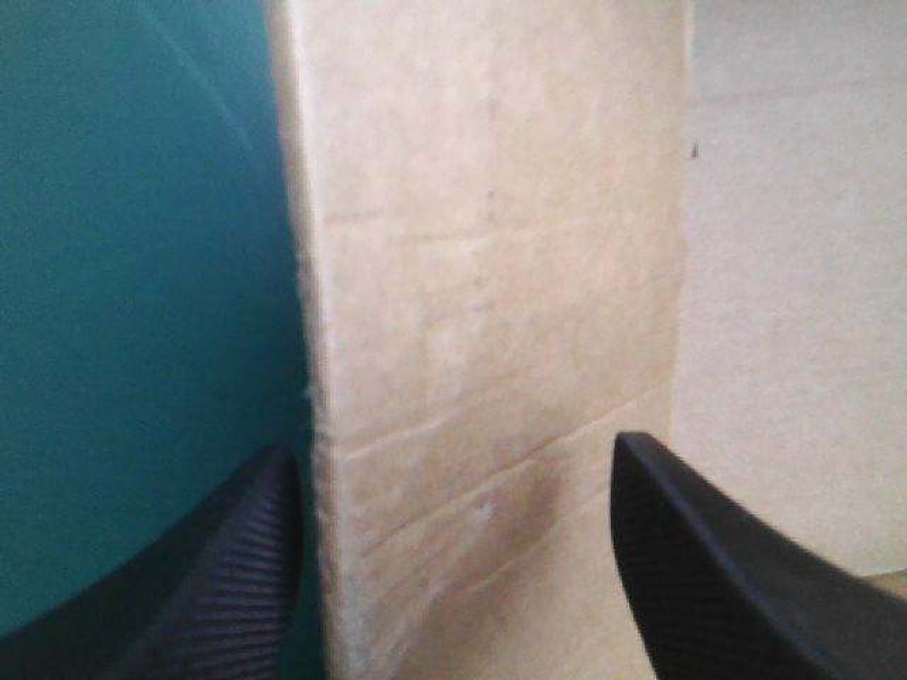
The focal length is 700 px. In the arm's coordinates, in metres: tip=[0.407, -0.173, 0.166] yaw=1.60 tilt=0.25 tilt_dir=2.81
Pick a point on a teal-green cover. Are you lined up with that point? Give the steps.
Teal-green cover: pixel (152, 357)
Spot straight below the gripper: (426, 374)
Offset right in the image ≈ -0.078 m
Offset up in the image ≈ 0.008 m
Image right, in the arm's axes = (cos(yaw), sin(yaw)) = (cos(1.60), sin(1.60)) = (-0.029, 1.000)
Image up, in the arm's axes = (-sin(yaw), cos(yaw)) = (-1.000, -0.029)
Move = offset right · image right + offset up · image up = -0.078 · (-0.029, 1.000) + 0.008 · (-1.000, -0.029) = (-0.006, -0.078) m
Target = tip + move = (0.407, -0.173) + (-0.006, -0.078) = (0.401, -0.251) m
Length of the move = √((-0.006)² + (-0.078)²) = 0.078 m
Lined up (within 0.02 m)? 0.078 ≥ 0.02, so no
